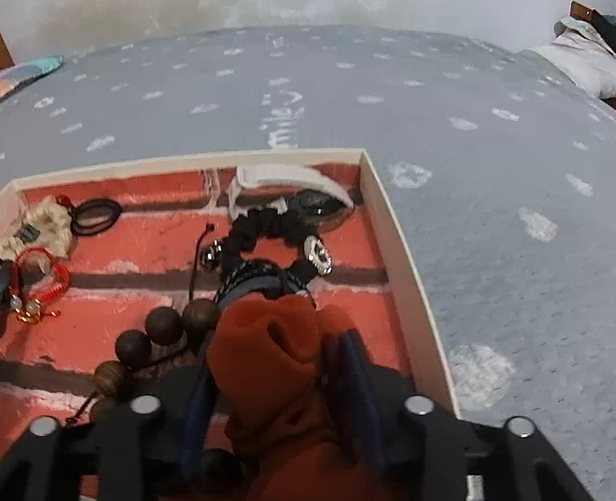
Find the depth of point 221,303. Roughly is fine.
About 17 centimetres.
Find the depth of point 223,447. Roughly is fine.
About 13 centimetres.
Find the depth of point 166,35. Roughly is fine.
About 108 centimetres.
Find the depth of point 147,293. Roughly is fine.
About 19 centimetres.
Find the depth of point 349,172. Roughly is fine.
About 27 centimetres.
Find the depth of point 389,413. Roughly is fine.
About 8 centimetres.
